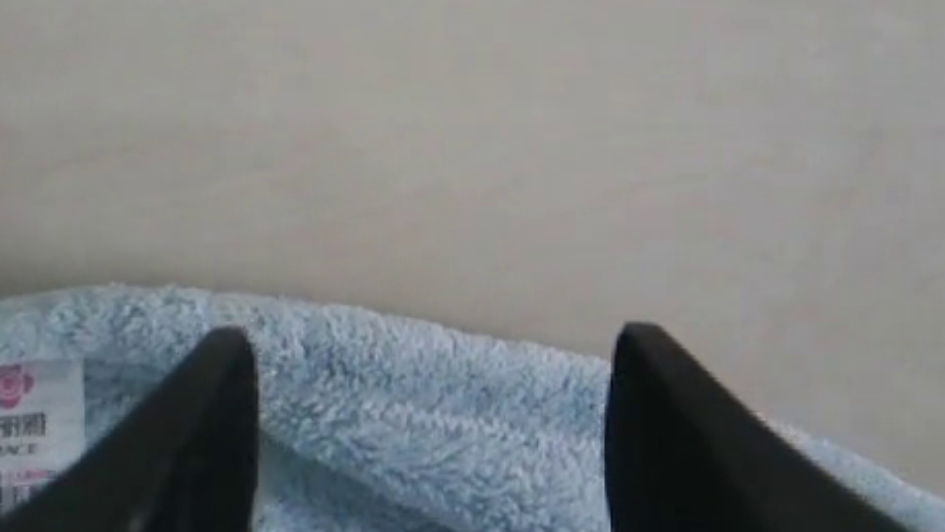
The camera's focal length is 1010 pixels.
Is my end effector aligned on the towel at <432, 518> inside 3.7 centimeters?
No.
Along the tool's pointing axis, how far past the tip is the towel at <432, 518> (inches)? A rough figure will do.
Approximately 3 inches.
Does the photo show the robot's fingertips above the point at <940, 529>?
Yes.
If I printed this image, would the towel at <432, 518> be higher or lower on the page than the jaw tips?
Lower.
